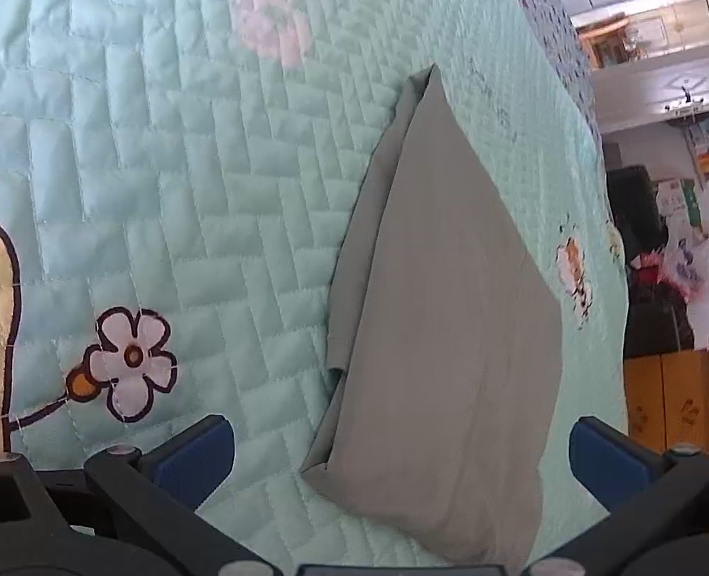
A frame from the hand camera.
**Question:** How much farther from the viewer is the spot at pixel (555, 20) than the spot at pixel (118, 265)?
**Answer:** about 98.7 centimeters

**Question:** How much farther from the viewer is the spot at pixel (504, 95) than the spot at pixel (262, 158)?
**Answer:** about 33.4 centimeters

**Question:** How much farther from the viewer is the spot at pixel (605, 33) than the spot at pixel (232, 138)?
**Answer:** about 303.7 centimeters

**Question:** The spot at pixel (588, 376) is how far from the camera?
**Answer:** about 61.2 centimeters

